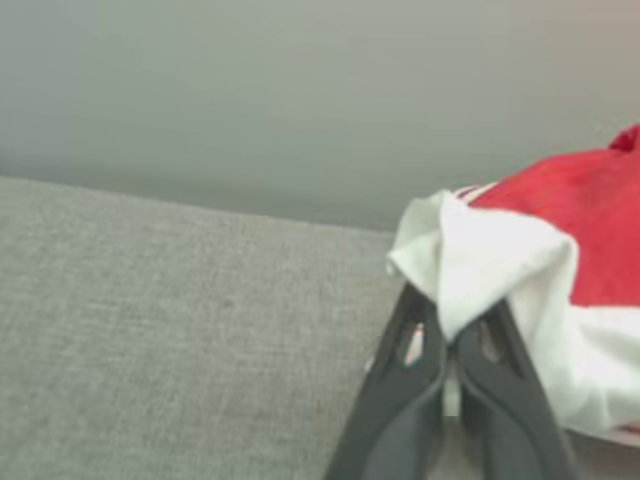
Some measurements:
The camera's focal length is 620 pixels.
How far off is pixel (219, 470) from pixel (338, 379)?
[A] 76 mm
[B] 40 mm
[B] 40 mm
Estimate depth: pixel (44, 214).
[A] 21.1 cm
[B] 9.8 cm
[A] 21.1 cm
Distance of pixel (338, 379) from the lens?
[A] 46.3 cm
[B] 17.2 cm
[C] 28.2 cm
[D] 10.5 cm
[B] 17.2 cm
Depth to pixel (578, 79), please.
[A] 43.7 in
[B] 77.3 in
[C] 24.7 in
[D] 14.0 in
[D] 14.0 in
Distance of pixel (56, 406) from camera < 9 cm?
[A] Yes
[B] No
[B] No
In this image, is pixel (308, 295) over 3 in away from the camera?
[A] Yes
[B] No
[A] Yes
